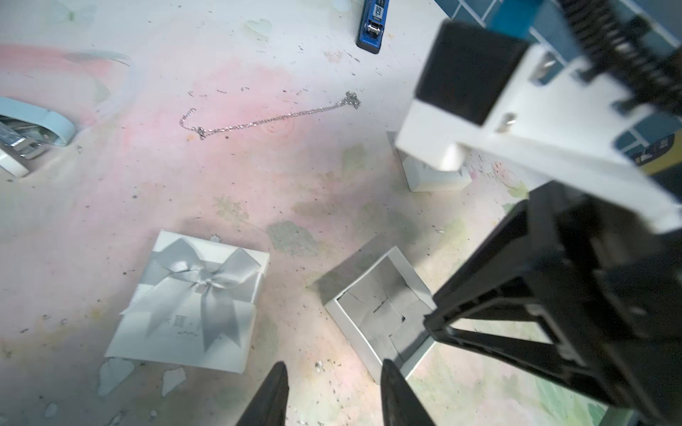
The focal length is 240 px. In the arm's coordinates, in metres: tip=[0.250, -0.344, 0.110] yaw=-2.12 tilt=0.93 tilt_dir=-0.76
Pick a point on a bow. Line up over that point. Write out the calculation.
Bow: at (231, 284)
Spot straight below the gripper: (299, 356)
Error right in the image ~ -0.050 m
Error up in the image ~ 0.039 m
Image right, in the arm's axes = (cos(yaw), sin(yaw)) = (cos(-2.12), sin(-2.12)) = (-0.522, -0.853)
Image up, in the arm's axes = (-sin(yaw), cos(yaw)) = (0.853, -0.522)
Move = error right * image right + error up * image up = -0.050 * (-0.522, -0.853) + 0.039 * (0.853, -0.522) = (0.059, 0.022) m
New position = tip + move = (0.250, -0.344) + (0.059, 0.022) = (0.309, -0.322) m
Length of the move = sqrt(0.059**2 + 0.022**2) = 0.063 m
Already lined up (within 0.02 m)? 0.063 >= 0.02, so no
